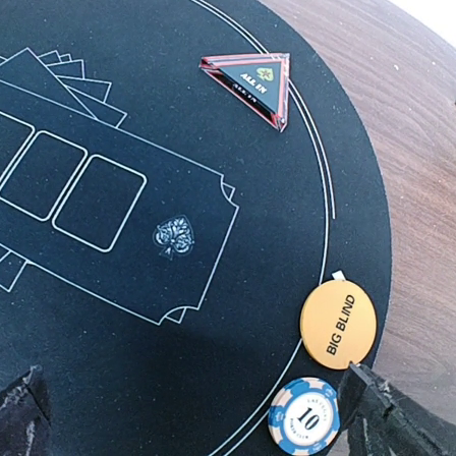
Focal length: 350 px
[request] Give me the side offset to the orange disc, measured from the fingertips.
(A) 7.6 cm to the left (B) 7.6 cm to the right
[reply] (B) 7.6 cm to the right
[request] How far ahead of your fingertips is the orange disc, counting only the way the gripper faces?
(A) 6.4 cm (B) 16.6 cm (C) 10.3 cm (D) 26.6 cm
[reply] (A) 6.4 cm
